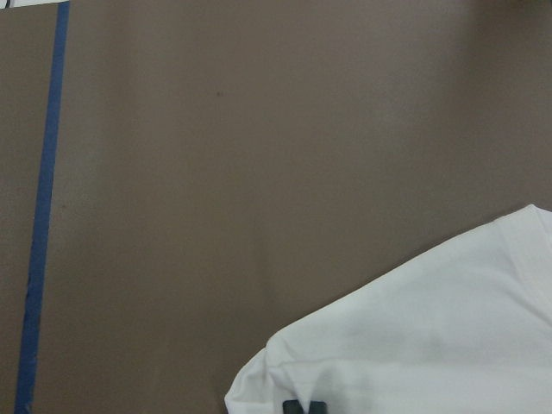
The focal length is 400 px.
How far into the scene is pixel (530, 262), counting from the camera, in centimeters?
Approximately 24.1 cm.
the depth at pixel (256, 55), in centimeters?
Approximately 31.1 cm.
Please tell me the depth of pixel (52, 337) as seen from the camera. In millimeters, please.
Approximately 232 mm.
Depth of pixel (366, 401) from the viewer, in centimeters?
Approximately 21.2 cm.
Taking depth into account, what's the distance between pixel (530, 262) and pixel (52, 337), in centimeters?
Approximately 28.6 cm.
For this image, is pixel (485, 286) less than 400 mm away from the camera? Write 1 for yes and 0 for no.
1
